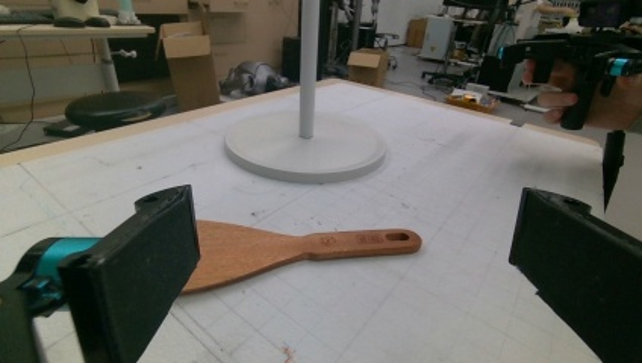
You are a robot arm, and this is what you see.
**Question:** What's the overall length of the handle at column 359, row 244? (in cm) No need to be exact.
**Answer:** 9 cm.

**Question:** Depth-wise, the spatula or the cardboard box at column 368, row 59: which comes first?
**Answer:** The spatula.

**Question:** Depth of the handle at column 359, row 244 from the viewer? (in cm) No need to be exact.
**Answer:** 26 cm.

